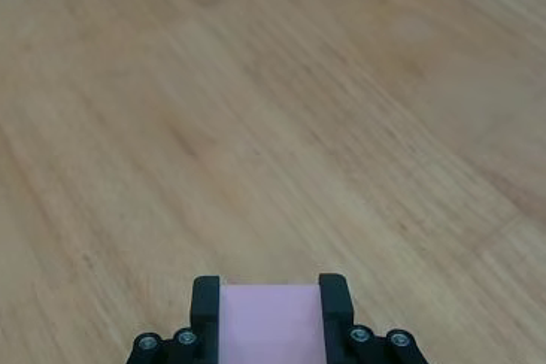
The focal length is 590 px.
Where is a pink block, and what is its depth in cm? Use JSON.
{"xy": [272, 358], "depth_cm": 15.2}
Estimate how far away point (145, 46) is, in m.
0.277
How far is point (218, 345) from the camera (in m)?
0.150
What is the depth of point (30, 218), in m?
0.220
